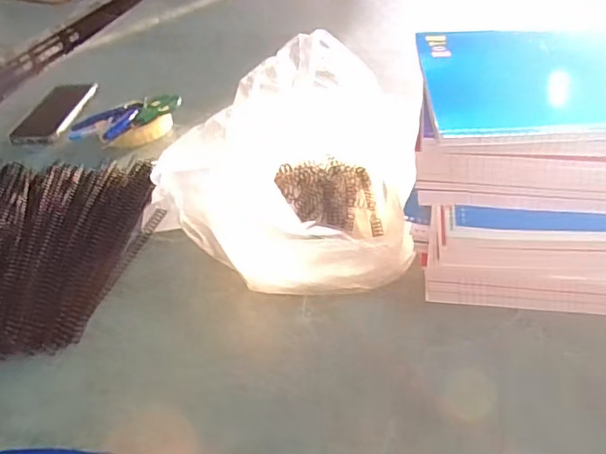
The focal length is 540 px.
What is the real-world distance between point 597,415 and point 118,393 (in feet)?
1.27

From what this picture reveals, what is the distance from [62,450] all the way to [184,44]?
0.90m

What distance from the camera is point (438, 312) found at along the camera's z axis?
1.638ft

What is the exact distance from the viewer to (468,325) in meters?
0.48

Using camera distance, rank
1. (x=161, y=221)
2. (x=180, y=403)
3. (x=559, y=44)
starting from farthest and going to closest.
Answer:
(x=161, y=221)
(x=559, y=44)
(x=180, y=403)

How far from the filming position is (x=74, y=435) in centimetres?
43.3

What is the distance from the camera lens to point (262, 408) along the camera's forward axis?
0.44 metres

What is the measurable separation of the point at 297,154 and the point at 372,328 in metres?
0.26

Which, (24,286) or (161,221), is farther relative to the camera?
(161,221)

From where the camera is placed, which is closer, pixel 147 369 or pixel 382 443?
pixel 382 443

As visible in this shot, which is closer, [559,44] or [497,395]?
[497,395]

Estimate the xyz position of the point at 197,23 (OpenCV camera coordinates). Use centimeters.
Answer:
(-23.8, -46.0, 121.5)

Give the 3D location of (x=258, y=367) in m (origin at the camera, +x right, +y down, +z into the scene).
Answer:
(-0.039, 0.123, 0.471)

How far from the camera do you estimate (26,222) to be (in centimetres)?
59.6

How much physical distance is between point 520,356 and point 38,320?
43.9 cm

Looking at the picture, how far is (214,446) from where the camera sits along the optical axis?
417 millimetres

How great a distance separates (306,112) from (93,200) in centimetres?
27.5

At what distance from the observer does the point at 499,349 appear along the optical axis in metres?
0.46

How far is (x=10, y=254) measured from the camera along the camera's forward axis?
0.55 meters

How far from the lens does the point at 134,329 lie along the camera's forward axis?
524 mm

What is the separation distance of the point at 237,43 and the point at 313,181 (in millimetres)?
607

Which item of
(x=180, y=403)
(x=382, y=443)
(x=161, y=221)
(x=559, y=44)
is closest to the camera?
(x=382, y=443)

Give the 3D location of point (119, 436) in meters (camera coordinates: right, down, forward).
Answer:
(-0.146, 0.166, 0.428)
